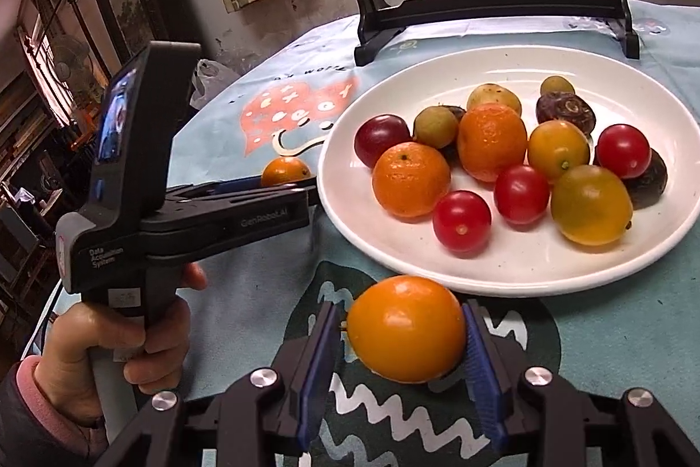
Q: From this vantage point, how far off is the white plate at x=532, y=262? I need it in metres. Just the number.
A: 0.164
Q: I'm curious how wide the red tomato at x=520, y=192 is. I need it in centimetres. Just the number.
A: 3.0
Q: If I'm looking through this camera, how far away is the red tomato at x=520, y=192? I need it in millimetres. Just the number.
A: 165
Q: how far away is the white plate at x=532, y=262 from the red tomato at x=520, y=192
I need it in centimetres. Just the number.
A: 3.5
